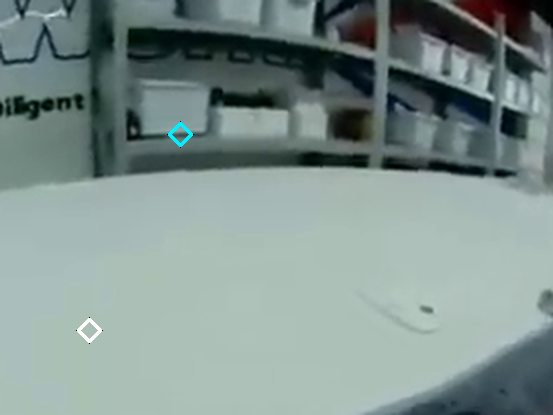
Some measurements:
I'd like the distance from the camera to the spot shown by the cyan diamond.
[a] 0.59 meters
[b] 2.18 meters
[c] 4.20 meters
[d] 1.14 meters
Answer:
b
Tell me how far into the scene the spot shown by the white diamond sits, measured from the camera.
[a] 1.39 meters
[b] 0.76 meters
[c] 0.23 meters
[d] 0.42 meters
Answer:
c
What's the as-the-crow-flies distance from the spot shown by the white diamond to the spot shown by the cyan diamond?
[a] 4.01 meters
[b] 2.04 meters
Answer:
b
